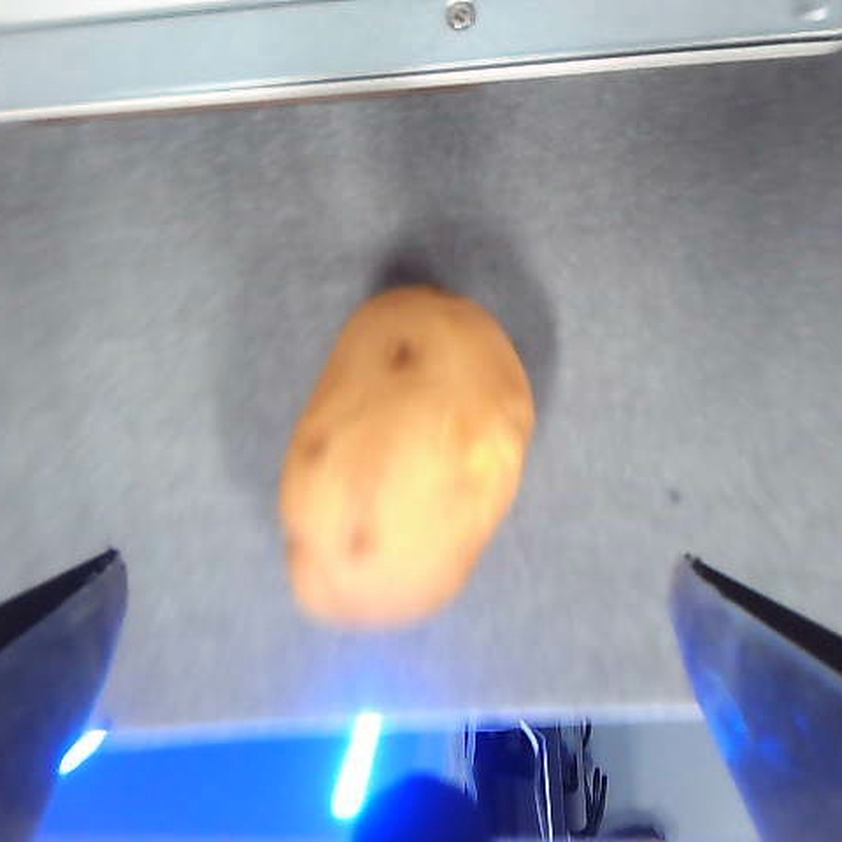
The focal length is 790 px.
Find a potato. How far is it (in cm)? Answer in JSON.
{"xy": [411, 437], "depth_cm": 19.4}
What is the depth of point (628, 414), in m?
0.240
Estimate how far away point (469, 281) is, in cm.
23.8
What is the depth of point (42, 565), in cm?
27.0
